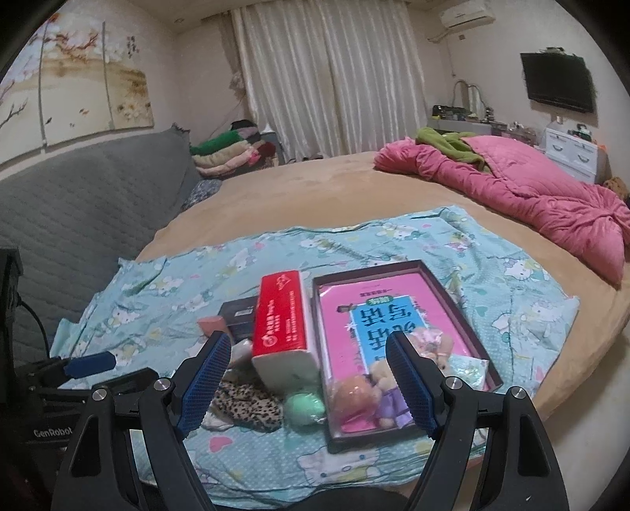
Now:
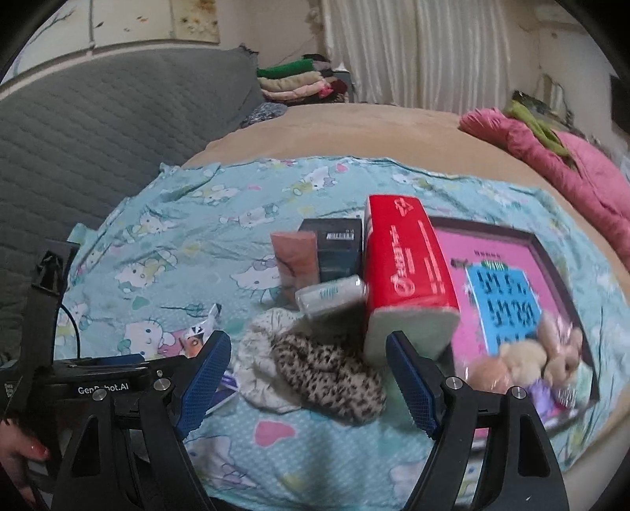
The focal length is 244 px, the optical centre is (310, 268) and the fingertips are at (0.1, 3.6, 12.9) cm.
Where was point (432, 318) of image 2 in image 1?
[290, 357]
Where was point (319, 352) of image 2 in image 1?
[238, 389]
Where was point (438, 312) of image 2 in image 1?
[290, 354]
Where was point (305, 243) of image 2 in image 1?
[217, 323]
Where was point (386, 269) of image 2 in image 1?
[261, 332]
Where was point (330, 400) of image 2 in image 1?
[246, 416]
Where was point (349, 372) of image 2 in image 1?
[257, 399]
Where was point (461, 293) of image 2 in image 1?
[342, 331]
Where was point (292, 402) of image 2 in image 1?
[227, 422]
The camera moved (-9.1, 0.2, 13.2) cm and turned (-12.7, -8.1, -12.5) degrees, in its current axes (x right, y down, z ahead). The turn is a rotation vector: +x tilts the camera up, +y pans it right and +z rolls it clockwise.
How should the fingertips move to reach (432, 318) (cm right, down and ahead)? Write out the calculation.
Same point in image 1: (290, 357)
Lens distortion: too large to triangulate
Estimated depth ~ 16.3 cm
Right of the camera ~ 9.1 cm
Down from the camera ~ 3.7 cm
From the fingertips = (right, down, depth) - fingertips = (9.1, 3.7, 16.3) - (0.1, 3.6, 12.9) = (9.0, 0.1, 3.4) cm
Is that point where the fingertips would close? no
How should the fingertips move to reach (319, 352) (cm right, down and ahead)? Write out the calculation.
Same point in image 1: (238, 389)
Lens distortion: too large to triangulate
Estimated depth ~ 21.3 cm
Right of the camera ~ 0.8 cm
Down from the camera ~ 7.6 cm
From the fingertips = (right, down, depth) - fingertips = (0.8, 7.6, 21.3) - (0.1, 3.6, 12.9) = (0.7, 4.0, 8.4) cm
Is that point where the fingertips would close? no
